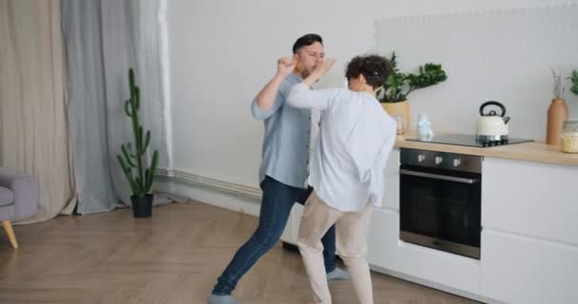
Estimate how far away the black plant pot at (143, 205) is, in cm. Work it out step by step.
Edge pixels: (143, 194), (142, 218)
Physical size ≈ 19.1 cm
Size in the image = √((143 − 142)² + (218 − 194)²) = 24 px
Focal length ≈ 650 px
Distance from the camera = focal length × physical size ÷ size in the image = 650 × 19.1 ÷ 24 = 517.3 cm
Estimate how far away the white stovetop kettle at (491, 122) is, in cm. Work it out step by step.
Edge pixels: (491, 100), (491, 143)
Physical size ≈ 21.8 cm
Size in the image = 143 − 100 = 43 px
Distance from the camera = focal length × physical size ÷ size in the image = 650 × 21.8 ÷ 43 = 329.5 cm
